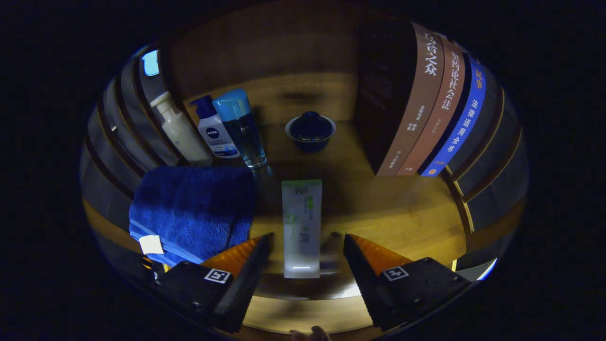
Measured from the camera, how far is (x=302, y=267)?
0.135 meters

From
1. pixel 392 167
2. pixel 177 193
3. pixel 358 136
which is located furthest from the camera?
pixel 358 136

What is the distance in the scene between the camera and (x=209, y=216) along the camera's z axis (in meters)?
0.126

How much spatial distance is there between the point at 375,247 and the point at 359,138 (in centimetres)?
21.8

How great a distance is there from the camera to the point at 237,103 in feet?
0.458

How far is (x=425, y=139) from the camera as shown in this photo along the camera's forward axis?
0.436ft

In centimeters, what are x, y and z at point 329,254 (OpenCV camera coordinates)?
(2.5, 9.8, 14.9)

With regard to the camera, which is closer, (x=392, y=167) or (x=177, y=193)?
(x=177, y=193)

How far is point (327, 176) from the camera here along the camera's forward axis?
214 millimetres

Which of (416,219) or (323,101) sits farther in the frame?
(323,101)

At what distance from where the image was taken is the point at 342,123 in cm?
29.4

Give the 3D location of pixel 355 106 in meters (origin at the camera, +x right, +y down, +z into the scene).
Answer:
(0.099, -0.162, 0.270)

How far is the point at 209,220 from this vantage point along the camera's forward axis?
4.89 inches

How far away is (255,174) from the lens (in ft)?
0.740

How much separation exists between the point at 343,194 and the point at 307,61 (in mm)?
255

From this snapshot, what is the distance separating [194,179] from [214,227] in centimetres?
7.1

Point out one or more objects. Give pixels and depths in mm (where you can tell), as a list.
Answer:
- dark lidded bowl (310,130): 205 mm
- folded blue towel (194,210): 126 mm
- clear blue-capped bottle (242,127)
- white pump bottle (179,129): 167 mm
- wooden countertop (393,208): 174 mm

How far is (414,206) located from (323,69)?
28.9 centimetres
